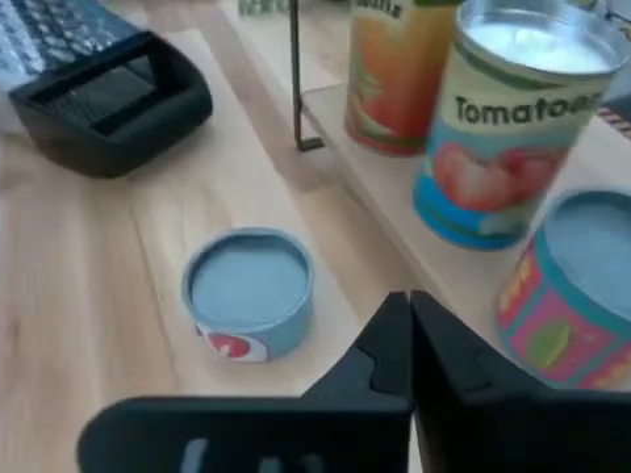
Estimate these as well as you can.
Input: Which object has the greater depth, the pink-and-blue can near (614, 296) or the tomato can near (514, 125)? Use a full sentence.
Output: Looking at the pink-and-blue can near (614, 296) and the tomato can near (514, 125), the one further back is the tomato can.
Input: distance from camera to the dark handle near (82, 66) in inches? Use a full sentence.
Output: From where the picture was taken, the dark handle near (82, 66) is about 12.8 inches away.
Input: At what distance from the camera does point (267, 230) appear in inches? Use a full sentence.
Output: Point (267, 230) appears at a camera distance of 9.4 inches.
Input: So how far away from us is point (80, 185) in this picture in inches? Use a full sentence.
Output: The camera's distance to point (80, 185) comes out to 12.7 inches.
